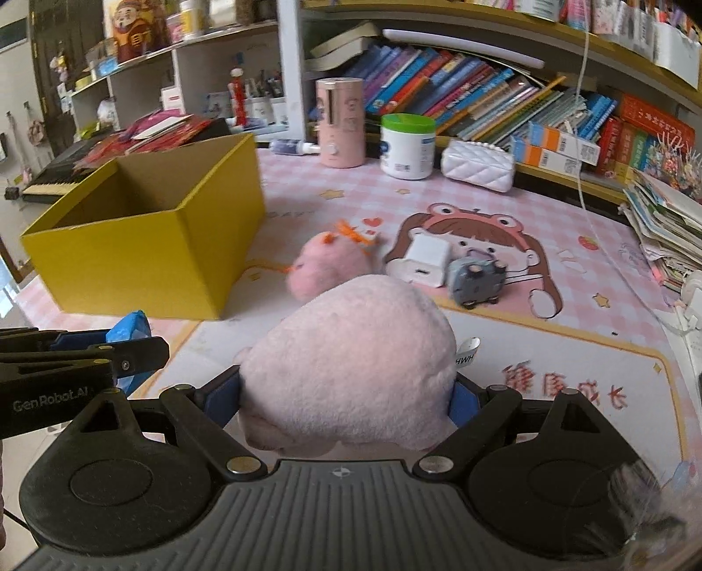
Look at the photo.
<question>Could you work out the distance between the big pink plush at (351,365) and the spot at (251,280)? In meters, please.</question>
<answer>about 0.25 m</answer>
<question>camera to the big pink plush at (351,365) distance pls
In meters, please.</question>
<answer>about 0.11 m</answer>
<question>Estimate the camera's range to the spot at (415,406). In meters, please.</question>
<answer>about 0.10 m</answer>
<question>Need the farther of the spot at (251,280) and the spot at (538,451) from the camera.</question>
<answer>the spot at (251,280)</answer>
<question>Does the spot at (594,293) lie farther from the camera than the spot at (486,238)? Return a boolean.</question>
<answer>false</answer>
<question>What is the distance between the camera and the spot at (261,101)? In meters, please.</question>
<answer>about 0.78 m</answer>
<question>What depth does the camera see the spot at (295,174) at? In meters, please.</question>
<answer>about 0.54 m</answer>
